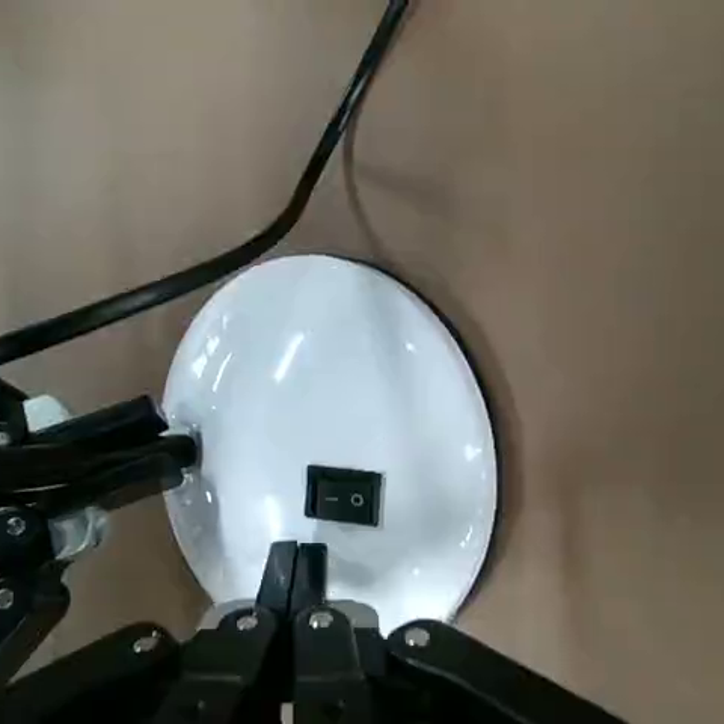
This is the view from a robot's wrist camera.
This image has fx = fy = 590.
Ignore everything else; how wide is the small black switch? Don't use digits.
Eighteen millimetres
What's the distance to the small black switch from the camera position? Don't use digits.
One hundred eighty-three millimetres
